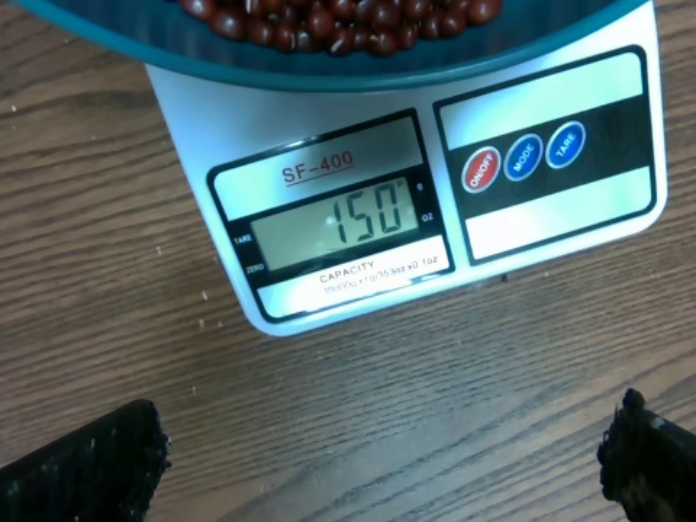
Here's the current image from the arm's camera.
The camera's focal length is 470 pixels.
Find the offset of the scale at (553, 196) from the fingertip point, expressed in the gripper frame.
Options: 54mm to the left, 22mm up, 82mm forward | 54mm to the right, 22mm down, 82mm forward | 54mm to the left, 22mm down, 82mm forward | 54mm to the right, 22mm up, 82mm forward
-> 54mm to the right, 22mm up, 82mm forward
Find the offset of the bowl at (105, 42) from the fingertip point, expressed in the gripper frame.
Options: 38mm to the right, 71mm up, 2mm back | 38mm to the left, 71mm up, 2mm back | 38mm to the left, 71mm down, 2mm back | 38mm to the right, 71mm down, 2mm back
-> 38mm to the left, 71mm up, 2mm back
